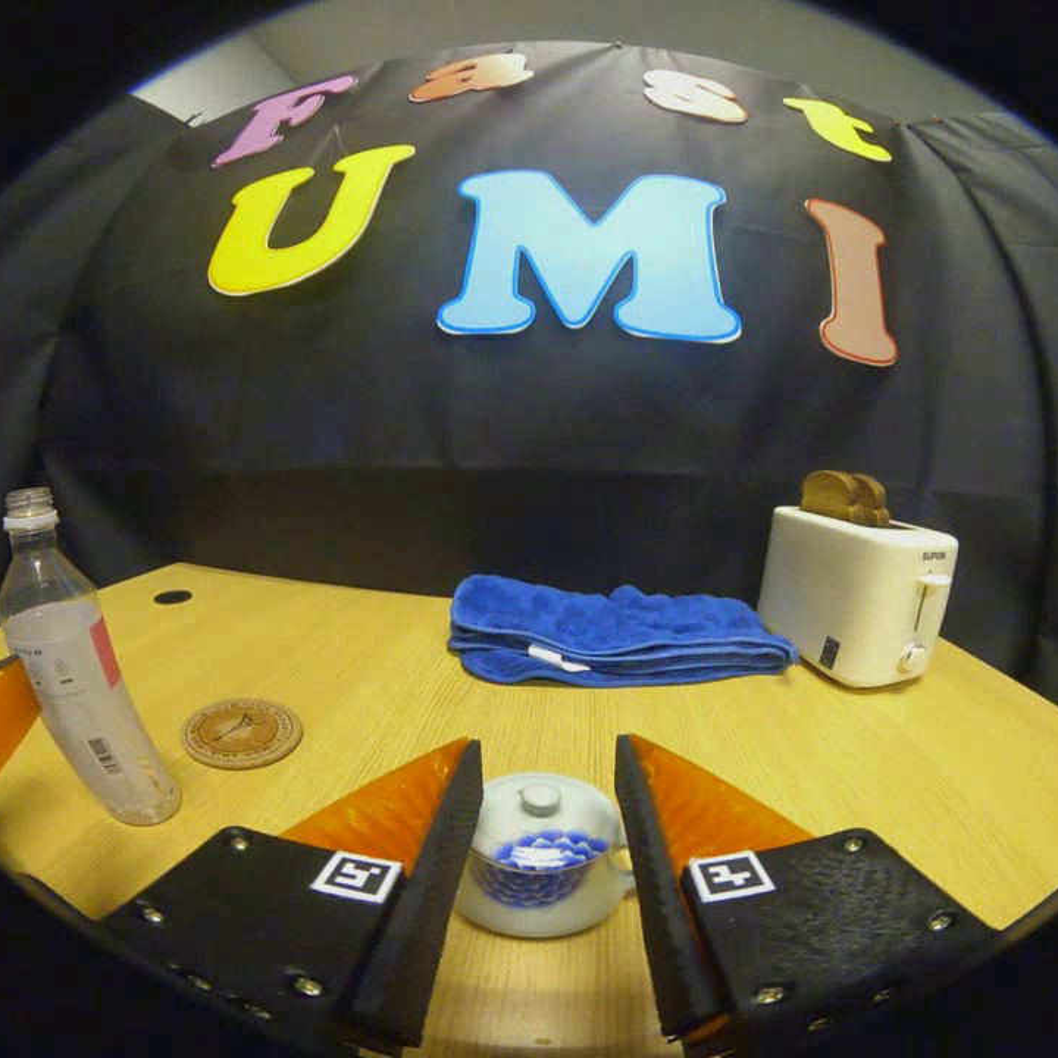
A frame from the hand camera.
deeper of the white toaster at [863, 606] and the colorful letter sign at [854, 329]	the colorful letter sign
